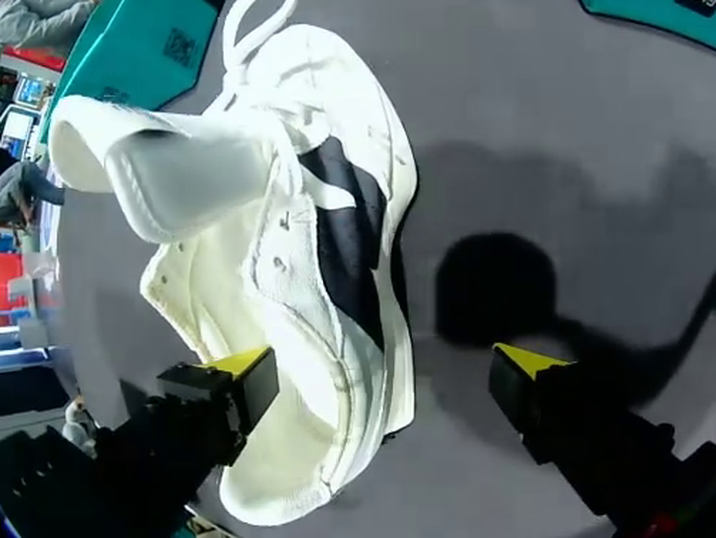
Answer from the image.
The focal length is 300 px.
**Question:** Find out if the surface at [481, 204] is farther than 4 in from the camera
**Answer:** Yep.

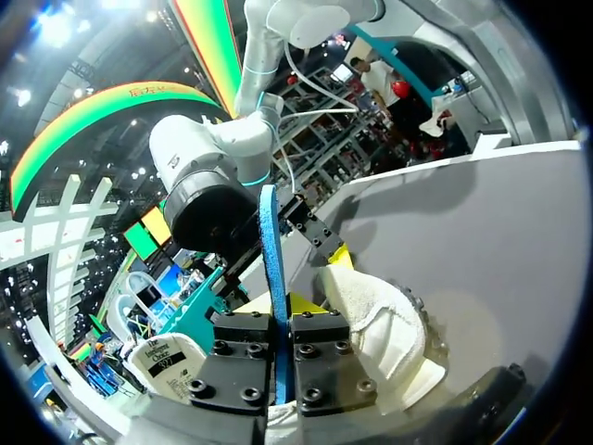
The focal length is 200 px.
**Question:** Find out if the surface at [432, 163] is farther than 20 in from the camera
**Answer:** Nope.

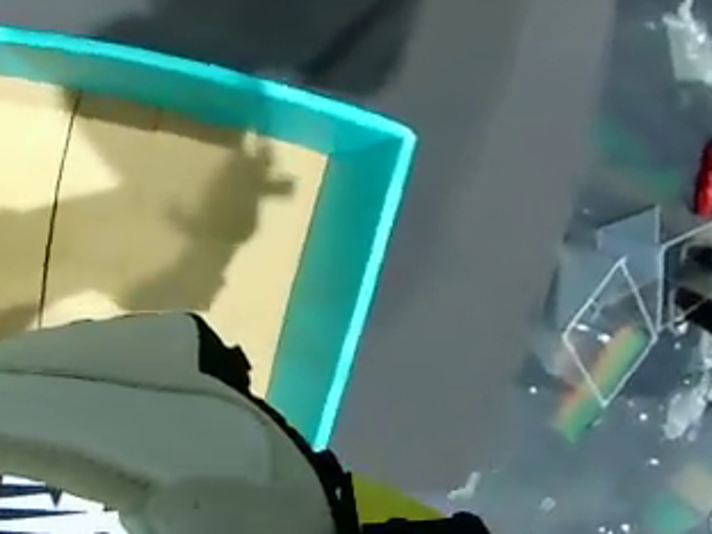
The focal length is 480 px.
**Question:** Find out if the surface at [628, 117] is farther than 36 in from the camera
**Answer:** Yep.

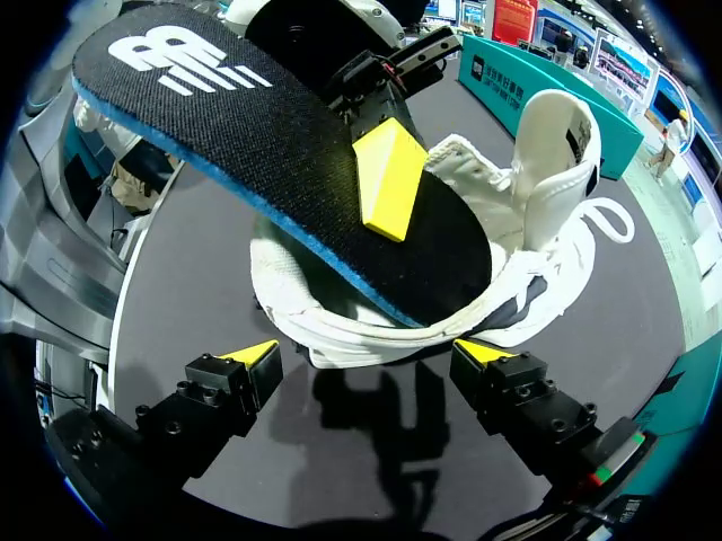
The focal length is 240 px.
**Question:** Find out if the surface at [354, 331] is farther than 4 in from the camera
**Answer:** Nope.

